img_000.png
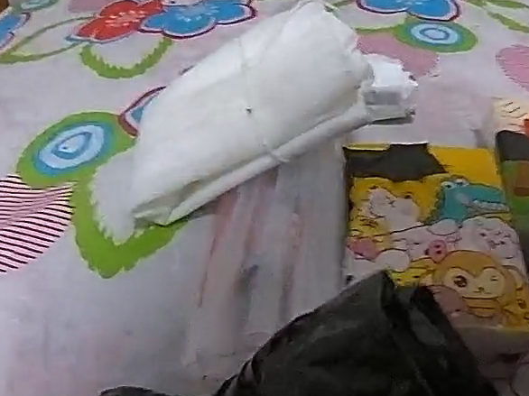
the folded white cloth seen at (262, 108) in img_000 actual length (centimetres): 8.6
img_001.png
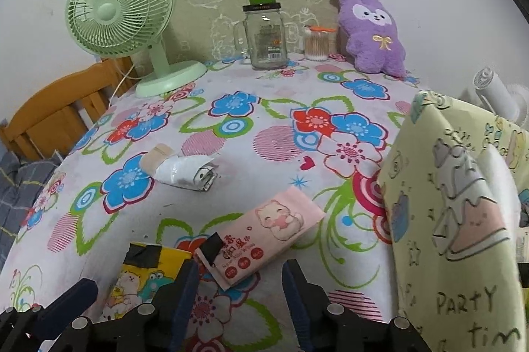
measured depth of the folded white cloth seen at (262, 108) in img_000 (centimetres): 17.2
